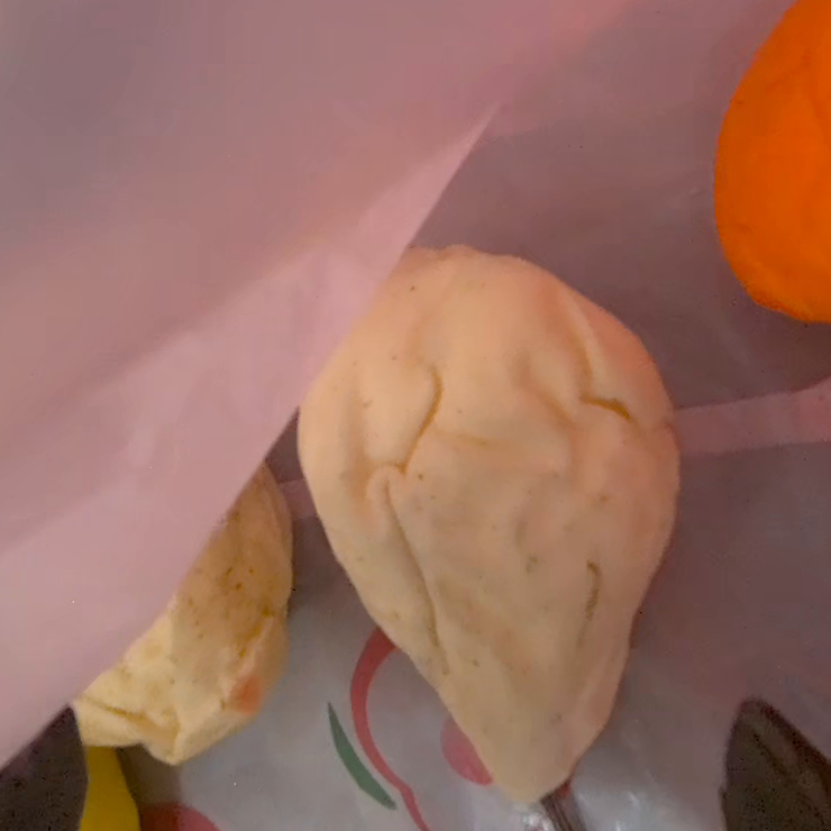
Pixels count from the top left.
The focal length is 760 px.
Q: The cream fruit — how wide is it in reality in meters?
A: 0.058
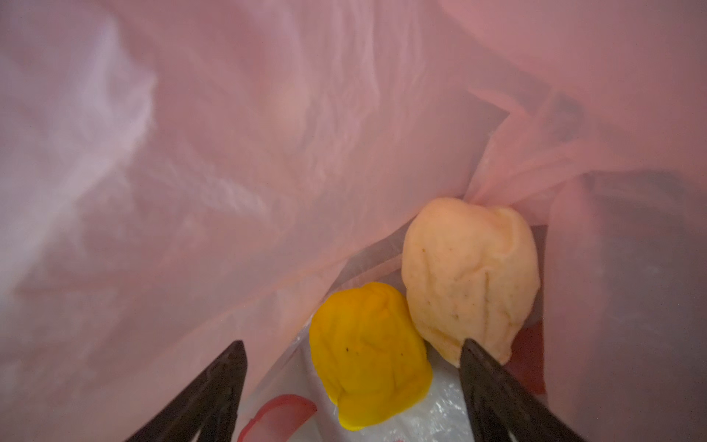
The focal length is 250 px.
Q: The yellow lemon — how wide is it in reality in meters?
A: 0.065
